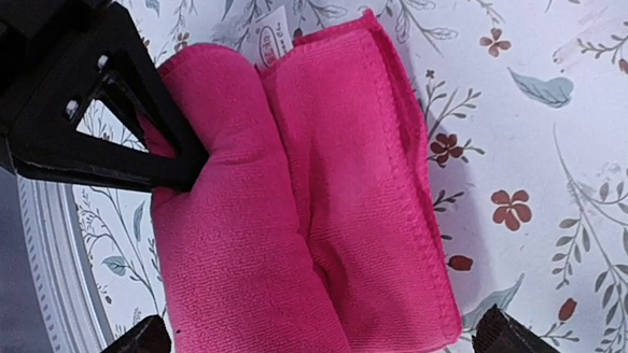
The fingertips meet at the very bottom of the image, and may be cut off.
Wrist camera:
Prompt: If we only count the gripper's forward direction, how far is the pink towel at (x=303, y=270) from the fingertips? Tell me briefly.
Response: 3.4 centimetres from the fingertips.

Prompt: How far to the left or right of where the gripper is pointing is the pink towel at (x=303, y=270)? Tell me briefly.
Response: 0.7 centimetres to the left, more or less.

